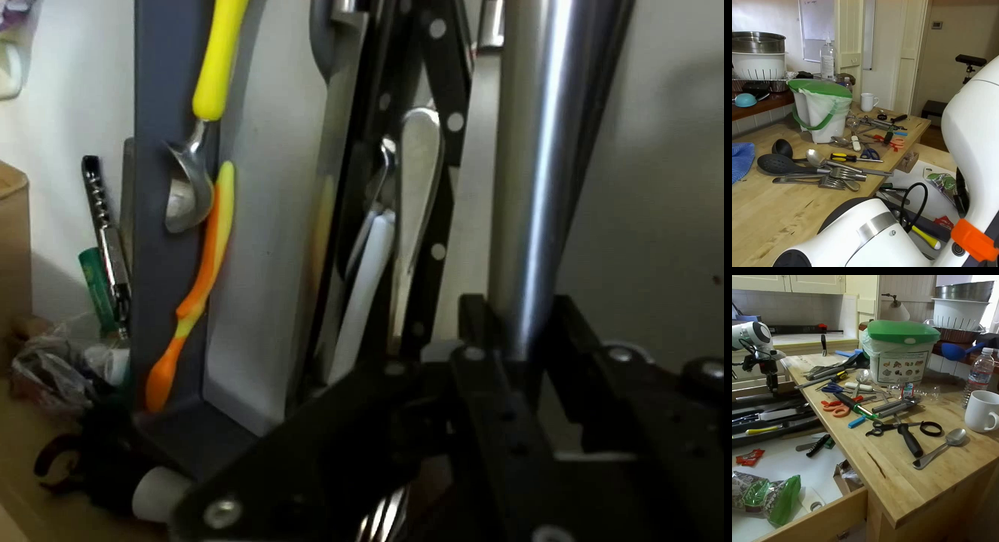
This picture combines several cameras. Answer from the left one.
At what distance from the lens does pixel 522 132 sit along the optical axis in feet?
0.427

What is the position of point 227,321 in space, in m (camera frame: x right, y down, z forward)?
(-0.087, 0.033, 0.371)

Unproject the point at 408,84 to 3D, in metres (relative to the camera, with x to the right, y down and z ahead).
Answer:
(0.021, -0.081, 0.238)

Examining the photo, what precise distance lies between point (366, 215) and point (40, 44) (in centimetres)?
38.9

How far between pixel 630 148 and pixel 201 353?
0.301 metres

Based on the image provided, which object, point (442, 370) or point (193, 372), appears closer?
point (442, 370)

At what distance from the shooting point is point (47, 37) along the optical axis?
48.0 cm

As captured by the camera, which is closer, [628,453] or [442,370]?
[628,453]

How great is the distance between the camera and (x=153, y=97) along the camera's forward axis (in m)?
0.322

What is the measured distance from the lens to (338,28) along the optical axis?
242 mm

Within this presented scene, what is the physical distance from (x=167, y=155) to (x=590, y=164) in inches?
9.46

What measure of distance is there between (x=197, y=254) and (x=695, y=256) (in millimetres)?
284

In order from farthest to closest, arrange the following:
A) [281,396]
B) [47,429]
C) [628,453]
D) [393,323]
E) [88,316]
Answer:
[47,429], [88,316], [281,396], [393,323], [628,453]

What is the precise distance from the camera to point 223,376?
0.384 metres

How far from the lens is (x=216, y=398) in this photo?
15.48 inches

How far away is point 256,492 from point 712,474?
68 mm

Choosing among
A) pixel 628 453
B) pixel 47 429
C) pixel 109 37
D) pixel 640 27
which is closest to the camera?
pixel 628 453

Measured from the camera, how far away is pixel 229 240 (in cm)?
35.3

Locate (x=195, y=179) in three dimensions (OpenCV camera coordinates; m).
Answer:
(-0.090, -0.050, 0.311)

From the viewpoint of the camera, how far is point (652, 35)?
0.622 feet

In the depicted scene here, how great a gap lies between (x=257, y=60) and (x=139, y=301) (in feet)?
0.534

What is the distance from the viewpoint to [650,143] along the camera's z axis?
19.6cm

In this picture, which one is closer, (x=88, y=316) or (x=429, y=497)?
(x=429, y=497)
